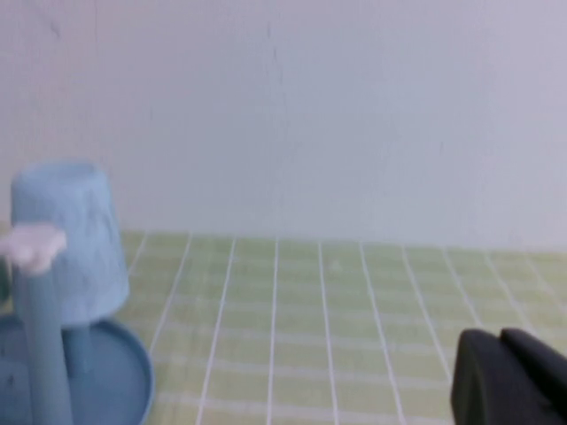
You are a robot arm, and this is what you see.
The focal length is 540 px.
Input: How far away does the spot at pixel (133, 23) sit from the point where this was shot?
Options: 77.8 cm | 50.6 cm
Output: 50.6 cm
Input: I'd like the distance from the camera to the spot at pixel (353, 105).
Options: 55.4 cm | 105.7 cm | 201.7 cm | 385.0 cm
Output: 55.4 cm
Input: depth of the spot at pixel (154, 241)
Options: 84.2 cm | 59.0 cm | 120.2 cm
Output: 59.0 cm
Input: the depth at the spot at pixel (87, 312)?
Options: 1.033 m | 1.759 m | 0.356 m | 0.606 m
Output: 0.356 m
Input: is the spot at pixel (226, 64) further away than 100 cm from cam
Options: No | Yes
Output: No
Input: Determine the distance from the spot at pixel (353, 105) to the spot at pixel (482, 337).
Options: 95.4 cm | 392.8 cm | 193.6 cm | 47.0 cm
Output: 47.0 cm
